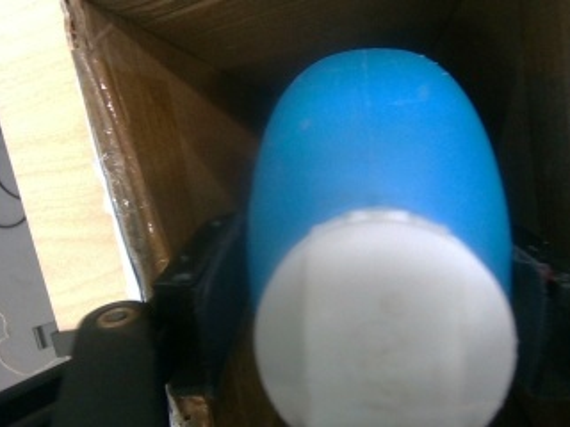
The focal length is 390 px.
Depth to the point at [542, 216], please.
3.1 inches
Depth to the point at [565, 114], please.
2.9 inches
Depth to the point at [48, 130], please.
11.6 inches
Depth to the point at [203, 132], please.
4.9 inches
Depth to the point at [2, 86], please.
11.8 inches
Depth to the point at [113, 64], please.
3.4 inches
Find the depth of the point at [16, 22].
11.4 inches
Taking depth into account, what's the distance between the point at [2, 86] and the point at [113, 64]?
11.0 inches
